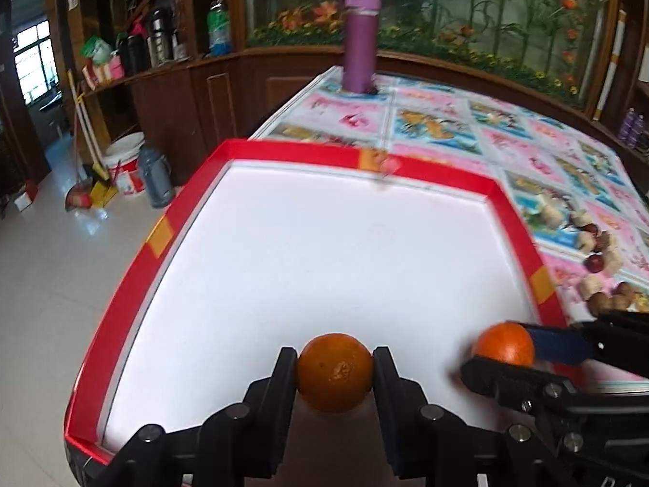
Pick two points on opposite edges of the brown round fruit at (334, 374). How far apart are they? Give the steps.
True span ≈ 3.1 cm
Opposite edges: (334, 333), (334, 412)
Apparent span = 412 − 333 = 79 px
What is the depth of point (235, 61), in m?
1.045
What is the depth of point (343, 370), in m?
0.105
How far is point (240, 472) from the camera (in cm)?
6.2
